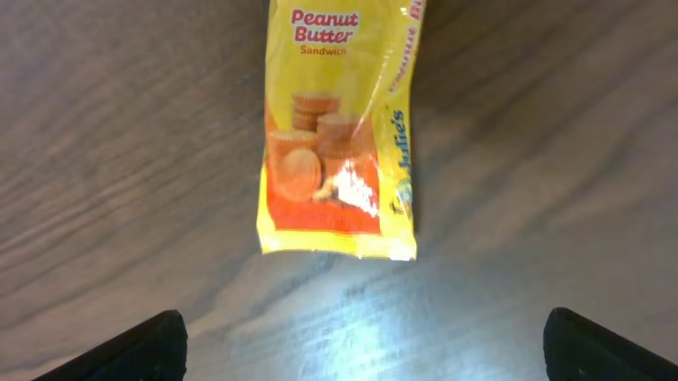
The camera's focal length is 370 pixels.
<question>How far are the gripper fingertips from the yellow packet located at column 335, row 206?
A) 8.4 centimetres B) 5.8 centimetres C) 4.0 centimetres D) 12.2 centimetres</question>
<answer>B) 5.8 centimetres</answer>
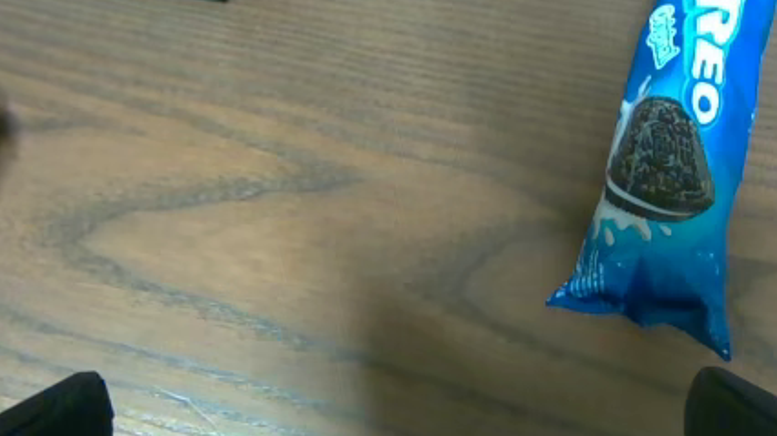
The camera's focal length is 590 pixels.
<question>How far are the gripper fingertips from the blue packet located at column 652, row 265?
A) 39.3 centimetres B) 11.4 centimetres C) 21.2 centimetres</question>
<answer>B) 11.4 centimetres</answer>
